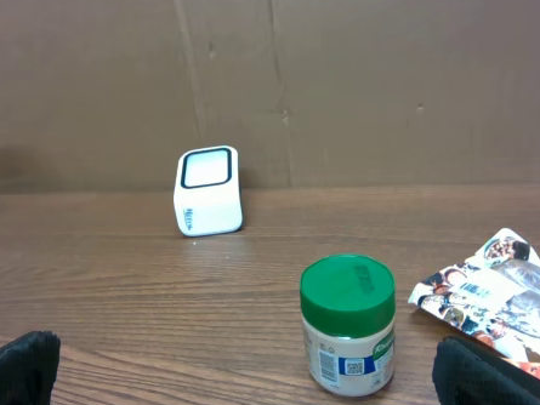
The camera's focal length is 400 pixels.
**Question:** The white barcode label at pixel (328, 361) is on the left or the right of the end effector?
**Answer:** Hmm, right.

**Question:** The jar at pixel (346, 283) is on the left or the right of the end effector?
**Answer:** Hmm, right.

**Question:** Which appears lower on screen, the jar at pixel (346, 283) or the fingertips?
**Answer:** In the 2D image, the fingertips appear lower than the jar at pixel (346, 283).

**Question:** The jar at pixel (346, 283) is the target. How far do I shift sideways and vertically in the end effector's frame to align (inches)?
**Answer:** Go 2.7 inches right and 3.5 inches down.

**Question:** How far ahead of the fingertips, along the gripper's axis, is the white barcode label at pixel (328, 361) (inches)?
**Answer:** Around 5.2 inches to go.

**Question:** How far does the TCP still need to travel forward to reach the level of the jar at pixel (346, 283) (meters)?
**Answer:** Around 0.156 meters forward.

